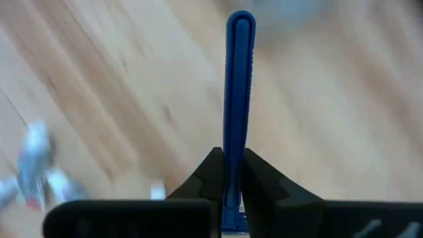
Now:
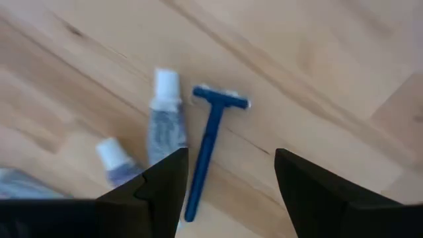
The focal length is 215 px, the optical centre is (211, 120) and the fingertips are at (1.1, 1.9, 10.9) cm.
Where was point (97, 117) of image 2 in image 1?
[154, 165]
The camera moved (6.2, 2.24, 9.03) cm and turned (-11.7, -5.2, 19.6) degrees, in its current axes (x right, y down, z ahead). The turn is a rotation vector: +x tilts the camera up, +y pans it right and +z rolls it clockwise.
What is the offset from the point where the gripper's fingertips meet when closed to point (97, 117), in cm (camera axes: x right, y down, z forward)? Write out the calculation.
In image 1: (154, 165)
Lens distortion: small
Without the rotation = (154, 165) rotated by (11.7, 5.2, -19.6) degrees = (186, 133)
Disparity in x = 186 - 97 = 89 px
Pixels from centre = 186 - 211 = -25 px
Depth = (focal length · move right - pixels from centre · move ahead) / disparity = (215 · 6.2 - (-25) · 9.03) / 89 = (1333 - (-225.75)) / 89 = 1558.75 / 89 = 17.5 cm
Right of the camera = (x - centre x) · depth / focal length = (97 - 211) · 17.5 / 215 = -9.3 cm
Down from the camera = (y - centre y) · depth / focal length = (117 - 120) · 17.5 / 215 = -0.2 cm
From the fingertips = (right, down, depth) - fingertips = (-9.3, -0.2, 17.5) - (1.1, 1.9, 10.9) = (-10.4, -2.1, 6.6) cm
Between the fingers? no
